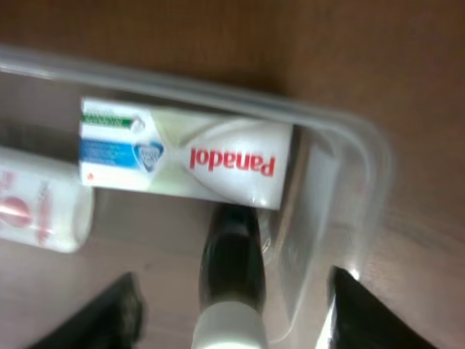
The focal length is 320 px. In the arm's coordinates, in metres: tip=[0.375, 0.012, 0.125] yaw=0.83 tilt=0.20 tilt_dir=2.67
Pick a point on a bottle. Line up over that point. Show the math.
Bottle: pixel (5, 193)
Where the gripper would land: (230, 196)
Offset right in the picture ≈ -0.142 m
Offset up in the picture ≈ -0.003 m
Picture right, in the arm's axes = (cos(yaw), sin(yaw)) = (cos(0.83), sin(0.83)) = (0.675, 0.738)
Picture up, in the arm's axes = (-sin(yaw), cos(yaw)) = (-0.738, 0.675)
Move = offset right * picture right + offset up * picture up = -0.142 * (0.675, 0.738) + (-0.003) * (-0.738, 0.675) = (-0.094, -0.107) m
Target = tip + move = (0.375, 0.012) + (-0.094, -0.107) = (0.281, -0.095) m
Distance to move = sqrt((-0.094)^2 + (-0.107)^2) = 0.142 m
Already lined up (within 0.02 m)? 0.142 >= 0.02, so no
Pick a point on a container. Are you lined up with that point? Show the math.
Container: pixel (1, 289)
Where the gripper would land: (230, 196)
Offset right in the picture ≈ -0.190 m
Offset up in the picture ≈ -0.099 m
Picture right, in the arm's axes = (cos(yaw), sin(yaw)) = (cos(0.83), sin(0.83)) = (0.675, 0.738)
Picture up, in the arm's axes = (-sin(yaw), cos(yaw)) = (-0.738, 0.675)
Move = offset right * picture right + offset up * picture up = -0.190 * (0.675, 0.738) + (-0.099) * (-0.738, 0.675) = (-0.055, -0.207) m
Target = tip + move = (0.375, 0.012) + (-0.055, -0.207) = (0.320, -0.195) m
Distance to move = sqrt((-0.055)^2 + (-0.207)^2) = 0.214 m
Lined up (within 0.02 m)? 0.214 >= 0.02, so no
